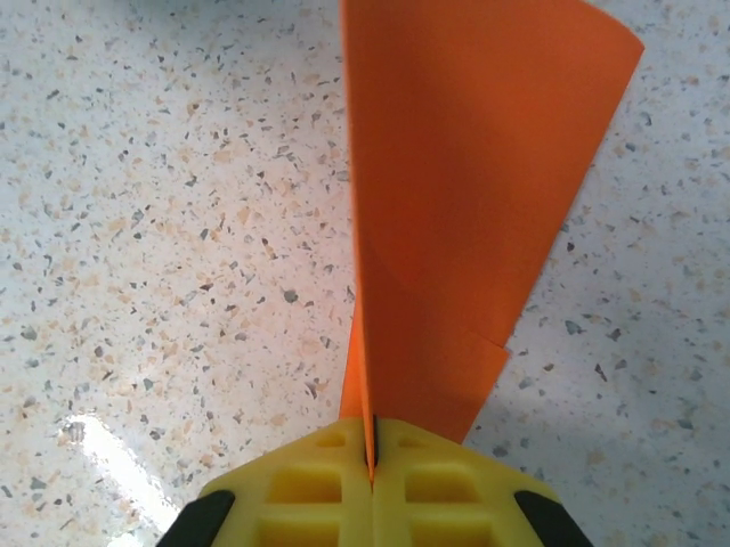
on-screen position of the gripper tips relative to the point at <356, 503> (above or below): above
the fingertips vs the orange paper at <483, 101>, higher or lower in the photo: lower
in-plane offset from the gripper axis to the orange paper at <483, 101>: 32mm right, then 61mm up
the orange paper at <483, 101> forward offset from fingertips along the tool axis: 69mm
